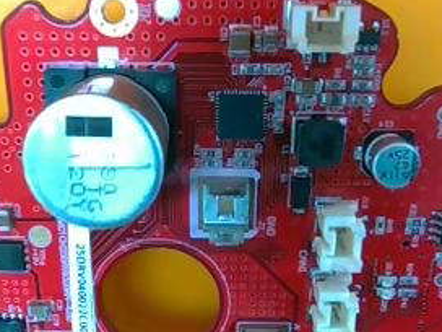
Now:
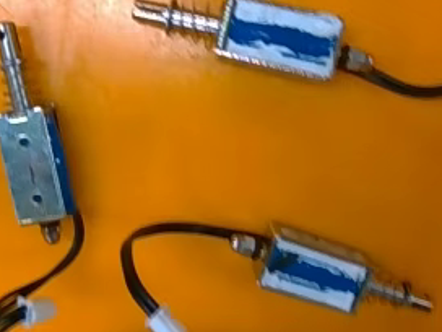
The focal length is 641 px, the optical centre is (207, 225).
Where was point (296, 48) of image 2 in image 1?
out of view
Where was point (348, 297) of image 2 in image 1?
out of view
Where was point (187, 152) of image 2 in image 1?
out of view
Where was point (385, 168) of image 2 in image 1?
out of view
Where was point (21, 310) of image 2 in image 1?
out of view
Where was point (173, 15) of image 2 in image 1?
out of view
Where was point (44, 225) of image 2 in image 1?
out of view
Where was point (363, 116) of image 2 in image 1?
out of view
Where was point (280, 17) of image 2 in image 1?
out of view
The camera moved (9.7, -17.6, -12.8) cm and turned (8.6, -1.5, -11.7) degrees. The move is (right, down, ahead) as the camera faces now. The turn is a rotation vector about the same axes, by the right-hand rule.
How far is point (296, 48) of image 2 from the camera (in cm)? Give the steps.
In image 1: out of view, so can't triangulate
Depth ≈ 15.8 cm
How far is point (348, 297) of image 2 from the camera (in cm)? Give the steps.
In image 1: out of view, so can't triangulate
Depth ≈ 17.5 cm
